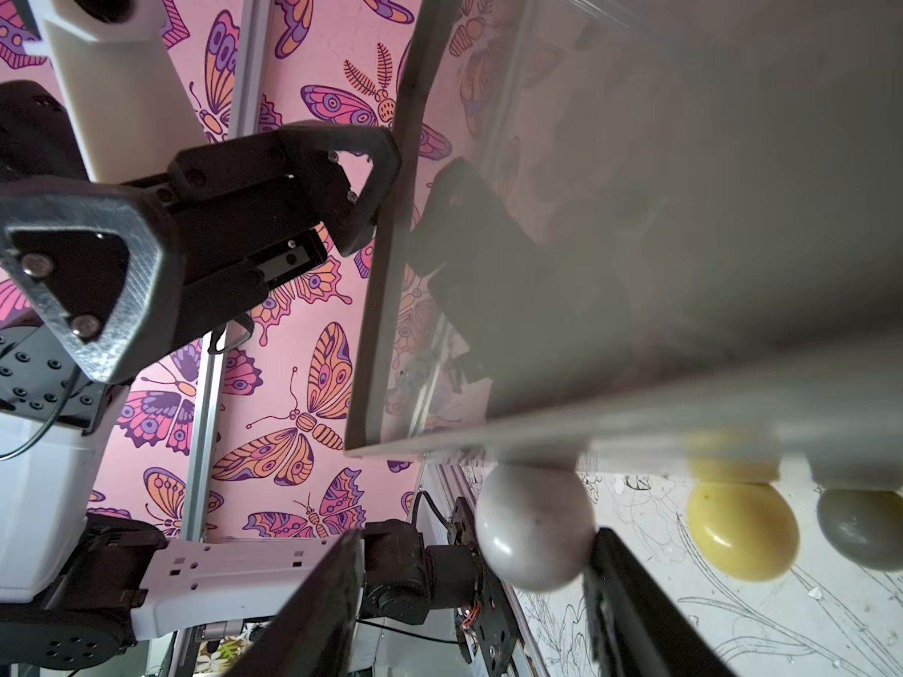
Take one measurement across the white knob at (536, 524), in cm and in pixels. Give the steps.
True size ≈ 2.5 cm
Edges: (476, 530), (595, 519)
Apparent size = √((595 - 476)² + (530 - 519)²) = 120 px
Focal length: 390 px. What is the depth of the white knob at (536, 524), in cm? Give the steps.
Depth = focal length · true size / apparent size = 390 · 2.5 / 120 = 8.1 cm
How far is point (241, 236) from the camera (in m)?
0.17
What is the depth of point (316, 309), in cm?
65.3
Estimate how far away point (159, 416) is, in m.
0.63
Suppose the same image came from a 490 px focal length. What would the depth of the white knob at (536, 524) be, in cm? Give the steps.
Depth = focal length · true size / apparent size = 490 · 2.5 / 120 = 10.2 cm
